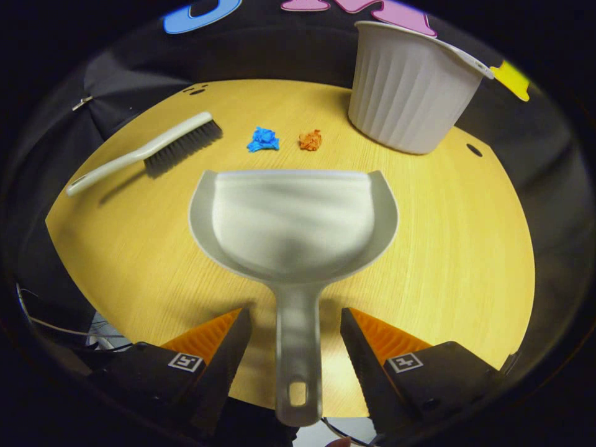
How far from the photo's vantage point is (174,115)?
36.8 centimetres

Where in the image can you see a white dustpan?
(296,223)

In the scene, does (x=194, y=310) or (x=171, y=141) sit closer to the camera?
(x=194, y=310)

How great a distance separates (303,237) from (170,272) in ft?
0.50

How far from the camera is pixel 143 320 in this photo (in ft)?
0.48

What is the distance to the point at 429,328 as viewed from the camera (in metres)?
0.14

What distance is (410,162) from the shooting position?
266mm

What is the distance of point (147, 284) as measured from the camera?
0.17m

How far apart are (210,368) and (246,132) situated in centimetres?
34.6

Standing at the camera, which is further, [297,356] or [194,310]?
[194,310]

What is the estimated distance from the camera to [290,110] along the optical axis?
337 mm

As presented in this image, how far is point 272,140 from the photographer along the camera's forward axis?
0.864ft

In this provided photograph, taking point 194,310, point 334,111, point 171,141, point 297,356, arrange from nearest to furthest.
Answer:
1. point 297,356
2. point 194,310
3. point 171,141
4. point 334,111

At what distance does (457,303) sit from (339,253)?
0.17 m

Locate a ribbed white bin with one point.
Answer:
(411, 87)

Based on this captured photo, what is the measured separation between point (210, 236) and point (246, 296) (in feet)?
0.24

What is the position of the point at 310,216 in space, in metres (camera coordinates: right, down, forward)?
(0.013, -0.008, 0.205)

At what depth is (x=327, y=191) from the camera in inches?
8.66

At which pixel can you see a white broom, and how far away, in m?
[148, 152], 0.201 m

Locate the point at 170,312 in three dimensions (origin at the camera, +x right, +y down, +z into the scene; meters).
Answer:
(-0.134, 0.105, 0.156)
